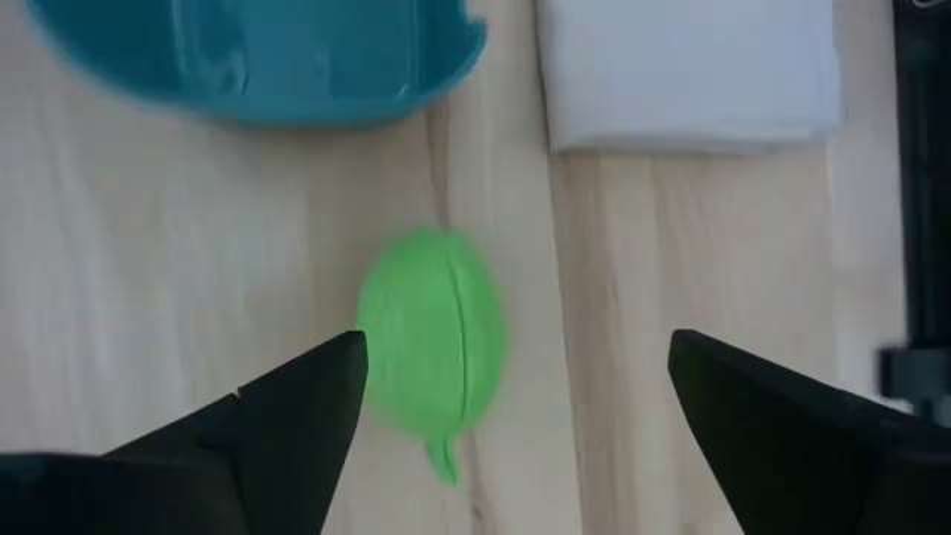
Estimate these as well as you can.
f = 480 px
- Give the horizontal offset in the image from the fingertips to the green fruit at 428,345.
- Left: 1.0 inches
- Project the fingertip-to-green fruit at 428,345 vector onto the approach axis: how long is it?
- 1.2 inches
